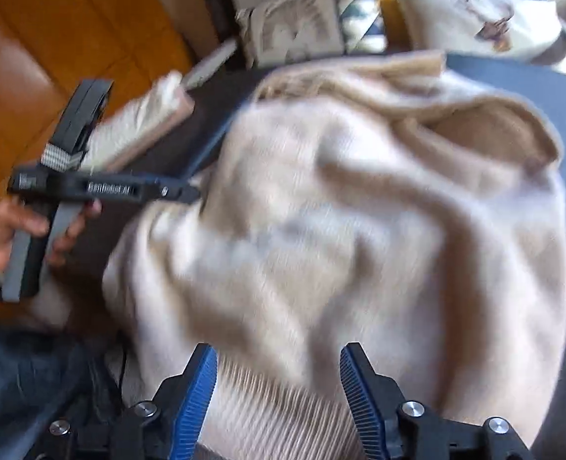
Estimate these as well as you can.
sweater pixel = (355, 239)
